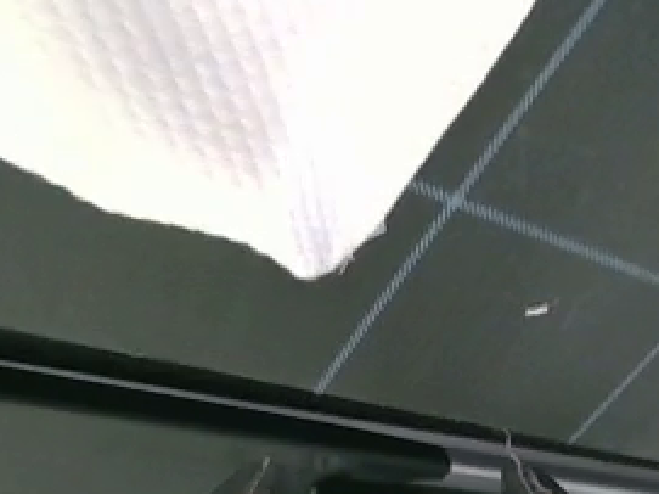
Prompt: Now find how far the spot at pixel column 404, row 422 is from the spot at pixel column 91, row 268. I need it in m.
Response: 0.115 meters.

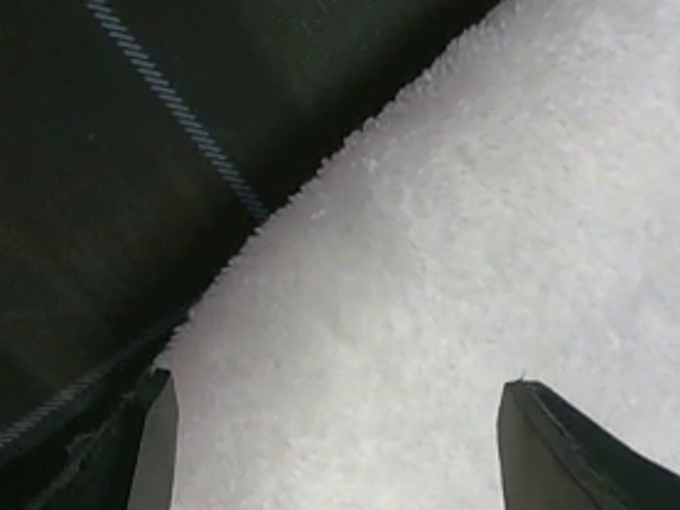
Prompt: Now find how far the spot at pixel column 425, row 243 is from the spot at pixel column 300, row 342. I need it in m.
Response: 0.031 meters.

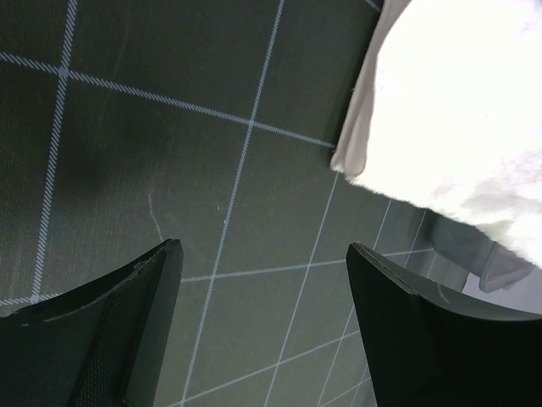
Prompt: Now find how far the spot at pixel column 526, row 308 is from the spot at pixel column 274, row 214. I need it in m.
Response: 0.724 meters.

